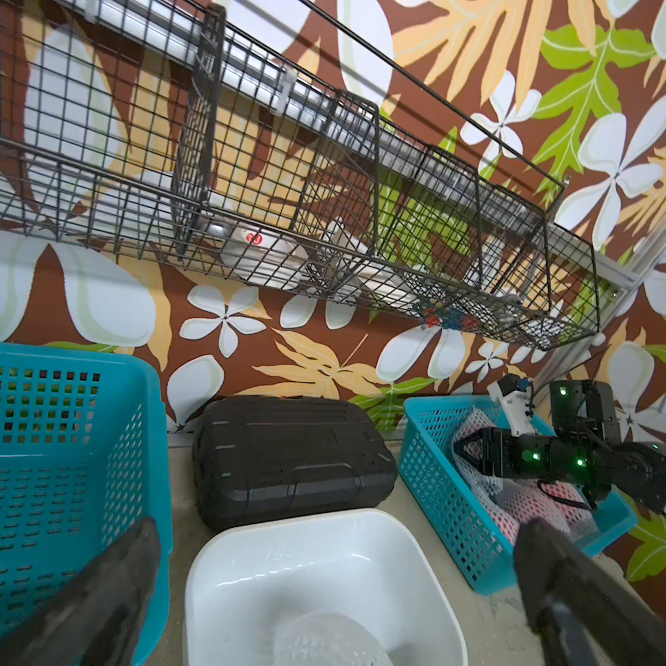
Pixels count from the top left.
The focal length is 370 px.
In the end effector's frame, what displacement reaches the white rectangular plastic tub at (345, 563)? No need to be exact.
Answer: 1 cm to the right, 32 cm down, 20 cm forward.
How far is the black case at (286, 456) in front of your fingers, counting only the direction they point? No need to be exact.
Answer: About 25 cm.
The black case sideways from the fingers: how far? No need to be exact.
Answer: 6 cm to the left.
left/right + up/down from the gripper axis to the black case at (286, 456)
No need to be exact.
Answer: 6 cm to the left, 22 cm down.
